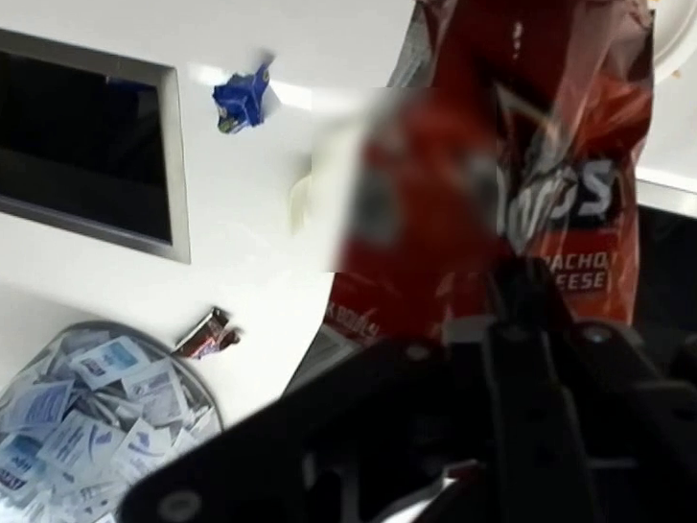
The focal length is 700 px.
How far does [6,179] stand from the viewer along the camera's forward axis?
0.665 meters

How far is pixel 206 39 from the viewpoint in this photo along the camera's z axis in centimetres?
50.5

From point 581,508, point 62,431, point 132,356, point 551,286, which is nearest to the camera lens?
point 581,508

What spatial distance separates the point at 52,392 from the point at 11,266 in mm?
150

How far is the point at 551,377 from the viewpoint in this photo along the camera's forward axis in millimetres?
107

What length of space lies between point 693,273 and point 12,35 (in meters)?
0.544

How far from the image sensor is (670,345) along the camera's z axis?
518 mm

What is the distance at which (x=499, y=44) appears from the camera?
15.3cm

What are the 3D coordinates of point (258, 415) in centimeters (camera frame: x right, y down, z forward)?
(-1.3, 2.2, 10.5)

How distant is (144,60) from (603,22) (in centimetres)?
44.6

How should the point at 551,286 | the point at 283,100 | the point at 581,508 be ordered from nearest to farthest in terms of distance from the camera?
the point at 581,508, the point at 551,286, the point at 283,100

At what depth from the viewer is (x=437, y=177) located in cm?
16.0

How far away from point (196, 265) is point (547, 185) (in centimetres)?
52.0

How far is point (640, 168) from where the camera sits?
0.449 m

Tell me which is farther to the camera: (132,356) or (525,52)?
(132,356)

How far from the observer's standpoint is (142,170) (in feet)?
1.969

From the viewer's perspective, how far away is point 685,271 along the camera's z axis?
0.479 meters

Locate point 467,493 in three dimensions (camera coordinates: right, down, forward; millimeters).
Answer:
(15, 30, 91)

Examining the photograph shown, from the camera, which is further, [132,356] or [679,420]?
[132,356]

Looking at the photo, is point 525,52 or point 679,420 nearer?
point 679,420

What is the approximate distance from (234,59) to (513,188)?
39.3cm

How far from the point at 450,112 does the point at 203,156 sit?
437mm

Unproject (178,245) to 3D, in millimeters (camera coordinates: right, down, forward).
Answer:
(-151, -15, 637)
